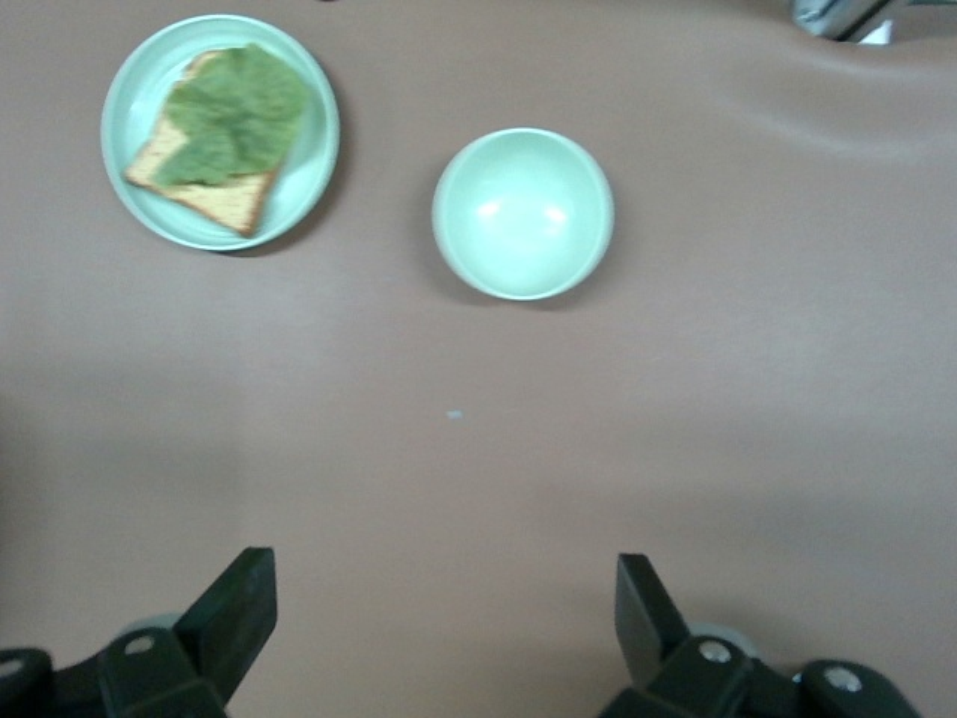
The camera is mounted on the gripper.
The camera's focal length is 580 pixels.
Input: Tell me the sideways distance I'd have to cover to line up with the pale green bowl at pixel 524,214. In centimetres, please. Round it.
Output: Right by 4 centimetres
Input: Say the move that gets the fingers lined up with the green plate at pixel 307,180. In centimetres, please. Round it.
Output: Left by 14 centimetres, up by 19 centimetres
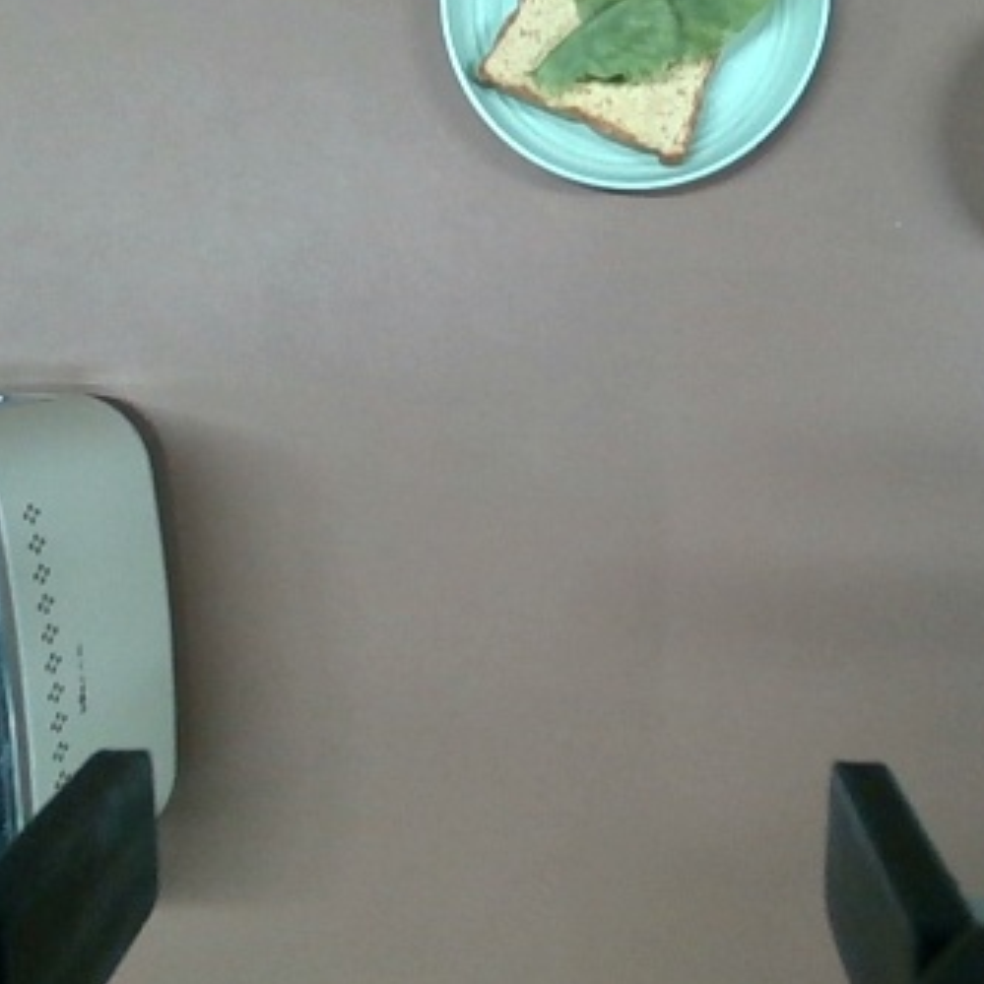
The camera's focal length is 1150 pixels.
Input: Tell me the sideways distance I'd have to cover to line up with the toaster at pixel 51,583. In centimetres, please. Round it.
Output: Left by 22 centimetres
